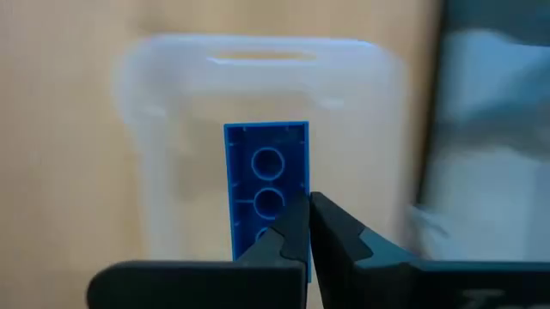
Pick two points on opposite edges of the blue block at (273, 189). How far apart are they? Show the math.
Real size ≈ 3.3 cm
Edges: (228, 192), (308, 187)
Size in the image = sqrt((308 - 228)^2 + (192 - 187)^2) = 80 px
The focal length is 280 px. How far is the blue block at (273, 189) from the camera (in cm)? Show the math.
Distance = focal length * real size / size in the image = 280 * 3.3 / 80 = 11.6 cm
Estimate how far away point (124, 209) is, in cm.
19.1
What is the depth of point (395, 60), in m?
0.245
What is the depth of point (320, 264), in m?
0.080
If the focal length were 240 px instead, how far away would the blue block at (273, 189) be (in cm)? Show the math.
Distance = focal length * real size / size in the image = 240 * 3.3 / 80 = 9.9 cm
